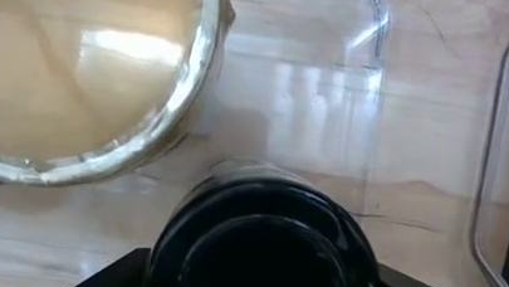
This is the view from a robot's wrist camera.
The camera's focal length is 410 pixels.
the tin can at 40,72 in-plane gripper correction: Left: 3.8cm and up: 5.2cm
Euclidean distance to the black-lidded jar at 262,283 from fingertips: 3.2cm
